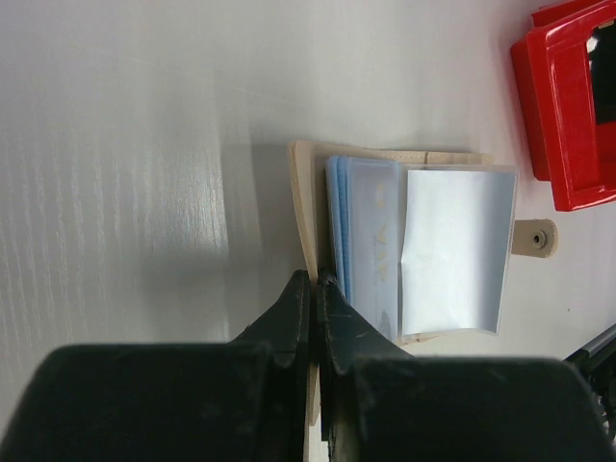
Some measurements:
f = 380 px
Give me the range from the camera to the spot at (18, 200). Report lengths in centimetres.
10.4 cm
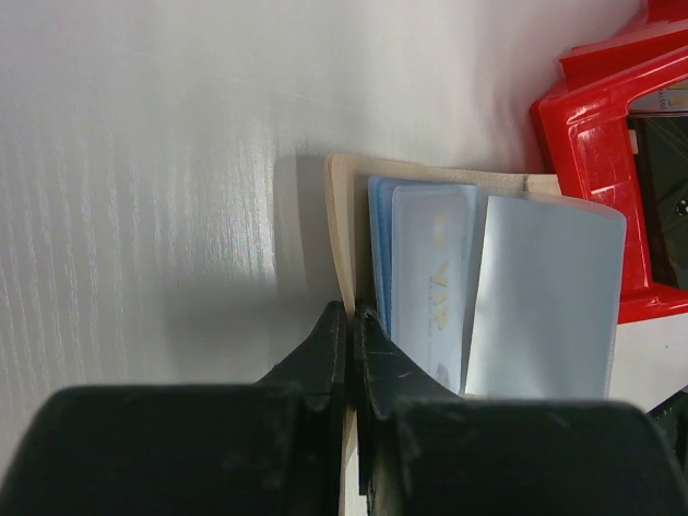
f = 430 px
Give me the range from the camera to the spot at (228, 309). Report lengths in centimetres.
13.4 cm
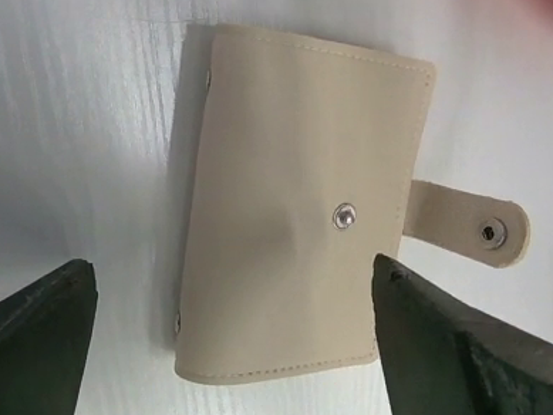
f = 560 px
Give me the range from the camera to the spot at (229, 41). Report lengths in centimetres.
14.6 cm
